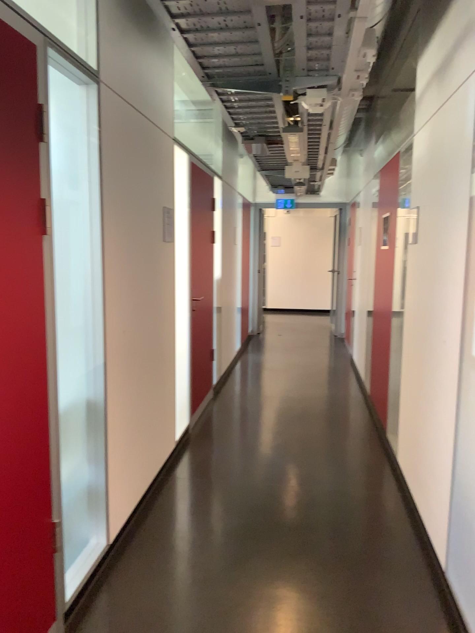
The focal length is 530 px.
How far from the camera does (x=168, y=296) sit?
3477mm

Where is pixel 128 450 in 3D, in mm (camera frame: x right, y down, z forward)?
(-562, 693, 2705)

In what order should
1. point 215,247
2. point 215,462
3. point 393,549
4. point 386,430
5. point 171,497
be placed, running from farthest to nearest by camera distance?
point 215,247 → point 386,430 → point 215,462 → point 171,497 → point 393,549

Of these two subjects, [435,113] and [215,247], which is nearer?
[435,113]

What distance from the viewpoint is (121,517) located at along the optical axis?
2.61 metres

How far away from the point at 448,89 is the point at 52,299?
1.93m

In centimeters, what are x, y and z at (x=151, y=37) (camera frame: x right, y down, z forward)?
(-49, -156, 296)

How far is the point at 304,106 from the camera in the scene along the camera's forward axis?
3.05 meters

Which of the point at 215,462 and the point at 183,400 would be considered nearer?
the point at 215,462

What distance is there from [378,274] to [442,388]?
6.86ft

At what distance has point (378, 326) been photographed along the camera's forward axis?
13.7 feet

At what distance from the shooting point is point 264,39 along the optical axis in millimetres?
2227

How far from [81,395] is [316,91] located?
1.99 metres

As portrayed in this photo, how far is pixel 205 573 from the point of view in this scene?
93.6 inches

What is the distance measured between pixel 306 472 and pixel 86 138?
2404 millimetres

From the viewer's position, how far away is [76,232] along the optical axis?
226 centimetres

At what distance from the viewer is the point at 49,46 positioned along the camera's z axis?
6.09 feet

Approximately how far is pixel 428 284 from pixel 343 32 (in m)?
1.22

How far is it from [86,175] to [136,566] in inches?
69.3

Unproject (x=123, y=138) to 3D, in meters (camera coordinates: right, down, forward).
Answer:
(-0.54, -0.83, 2.50)

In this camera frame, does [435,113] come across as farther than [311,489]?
No

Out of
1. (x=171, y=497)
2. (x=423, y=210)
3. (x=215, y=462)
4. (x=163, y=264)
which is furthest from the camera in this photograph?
(x=215, y=462)

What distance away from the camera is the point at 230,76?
266cm
